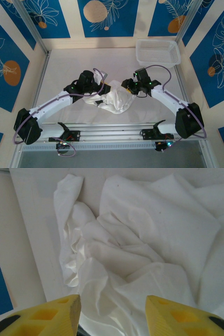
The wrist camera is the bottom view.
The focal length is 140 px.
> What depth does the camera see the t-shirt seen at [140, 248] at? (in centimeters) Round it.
The depth is 17 centimeters.
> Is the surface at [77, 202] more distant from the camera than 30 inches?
No.
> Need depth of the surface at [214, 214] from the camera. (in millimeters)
125 millimeters or so.
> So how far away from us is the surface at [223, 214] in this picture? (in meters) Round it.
It's 0.12 meters away.
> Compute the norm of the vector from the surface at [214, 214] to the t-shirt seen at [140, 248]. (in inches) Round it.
Estimated: 3 inches.
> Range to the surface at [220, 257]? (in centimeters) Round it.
Estimated at 11 centimeters.
